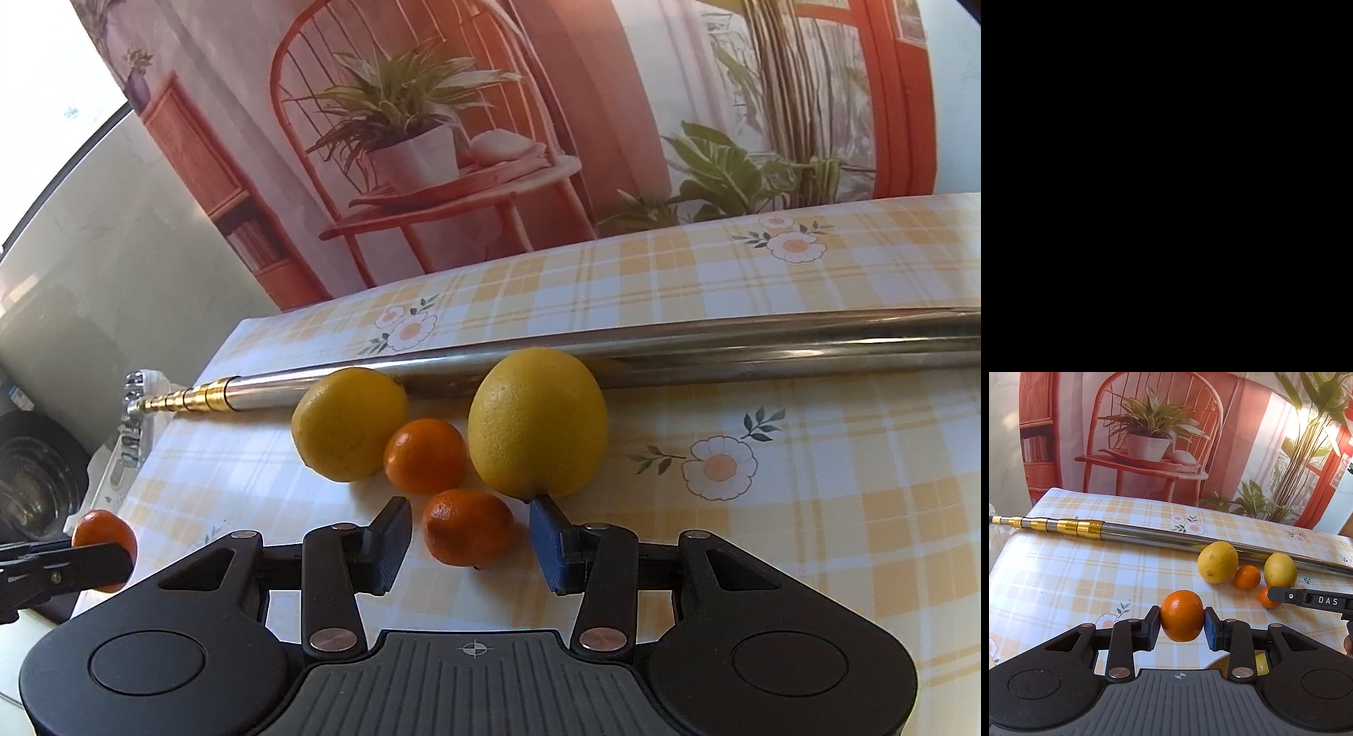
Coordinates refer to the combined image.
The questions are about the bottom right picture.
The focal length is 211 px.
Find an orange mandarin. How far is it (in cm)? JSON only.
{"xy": [1182, 613], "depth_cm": 13.8}
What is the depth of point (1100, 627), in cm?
21.9
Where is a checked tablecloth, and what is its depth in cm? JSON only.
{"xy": [1072, 584], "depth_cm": 24.9}
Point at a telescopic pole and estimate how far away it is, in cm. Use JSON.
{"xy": [1156, 533], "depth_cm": 30.7}
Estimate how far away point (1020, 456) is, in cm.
65.3
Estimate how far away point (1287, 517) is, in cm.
72.4
